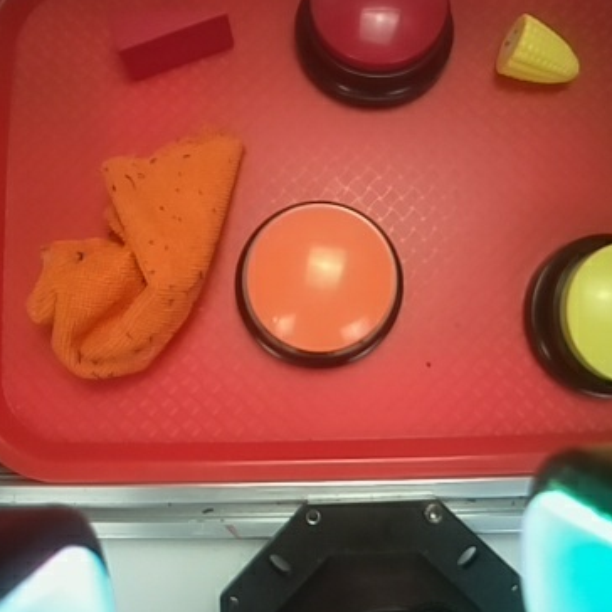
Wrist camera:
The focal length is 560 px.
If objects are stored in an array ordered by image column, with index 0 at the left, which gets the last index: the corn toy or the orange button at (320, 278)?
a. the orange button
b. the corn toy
b.
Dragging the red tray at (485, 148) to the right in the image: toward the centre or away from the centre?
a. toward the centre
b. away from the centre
b.
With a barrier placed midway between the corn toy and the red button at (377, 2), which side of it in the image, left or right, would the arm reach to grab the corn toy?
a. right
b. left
a.
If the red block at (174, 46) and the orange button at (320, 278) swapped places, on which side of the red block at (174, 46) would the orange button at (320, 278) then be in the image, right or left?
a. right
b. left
b.
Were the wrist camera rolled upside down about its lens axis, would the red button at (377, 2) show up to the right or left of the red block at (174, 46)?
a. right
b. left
b.
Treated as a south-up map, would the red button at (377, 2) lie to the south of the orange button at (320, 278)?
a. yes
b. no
a.
